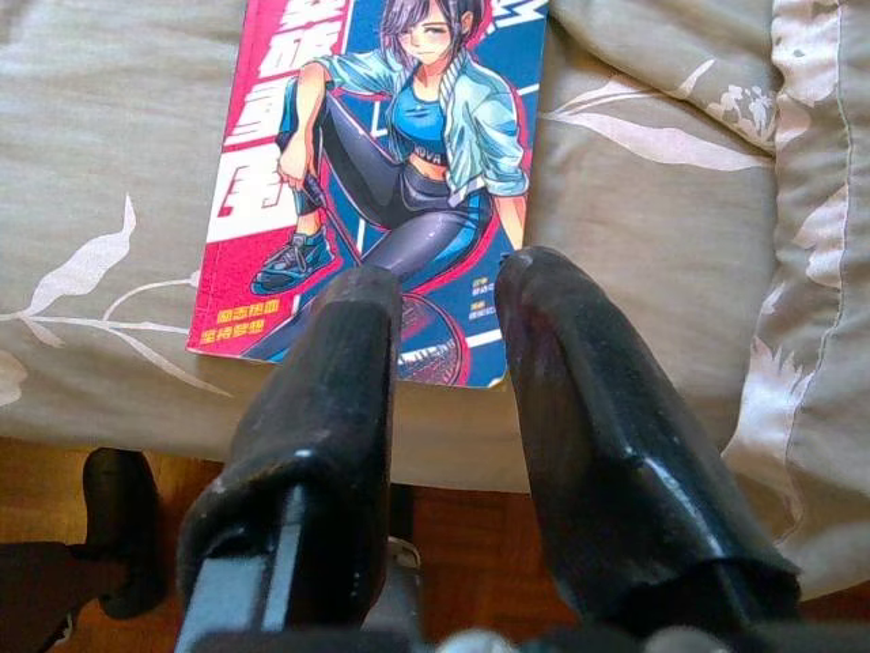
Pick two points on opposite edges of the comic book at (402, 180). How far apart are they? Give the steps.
Actual size ≈ 14.4 cm
Edge pixels: (220, 157), (526, 196)
Apparent size = √((526 − 220)² + (196 − 157)²) = 308 px
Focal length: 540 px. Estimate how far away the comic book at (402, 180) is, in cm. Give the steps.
Distance from the camera = focal length × actual size ÷ apparent size = 540 × 14.4 ÷ 308 = 25.2 cm
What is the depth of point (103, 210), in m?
0.257
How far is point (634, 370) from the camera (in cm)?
6.3
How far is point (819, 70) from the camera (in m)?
0.217
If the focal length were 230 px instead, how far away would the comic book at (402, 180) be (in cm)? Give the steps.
Distance from the camera = focal length × actual size ÷ apparent size = 230 × 14.4 ÷ 308 = 10.8 cm
